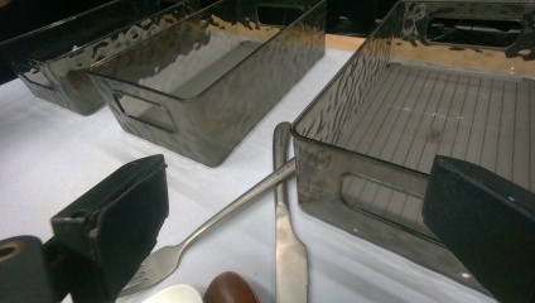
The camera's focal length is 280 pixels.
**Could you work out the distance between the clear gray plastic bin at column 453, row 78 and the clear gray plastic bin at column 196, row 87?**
Around 0.314 metres.

